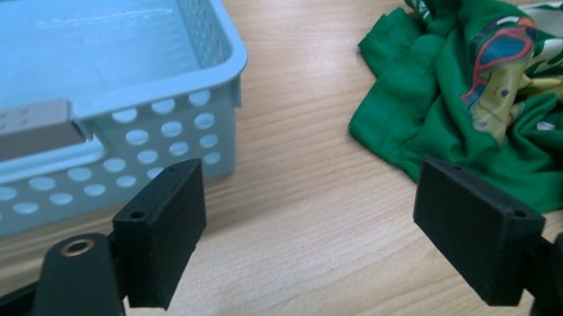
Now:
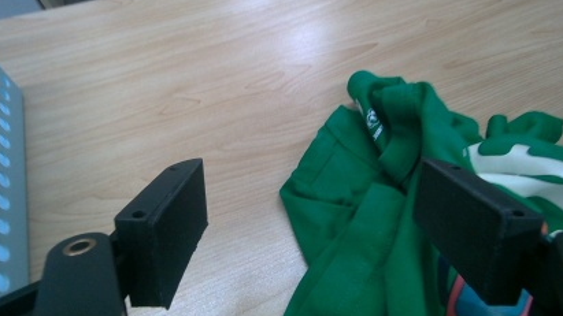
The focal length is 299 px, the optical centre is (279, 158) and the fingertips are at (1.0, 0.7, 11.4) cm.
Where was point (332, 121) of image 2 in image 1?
[390, 15]
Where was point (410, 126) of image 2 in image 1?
[451, 8]
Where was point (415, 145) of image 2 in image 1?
[453, 20]
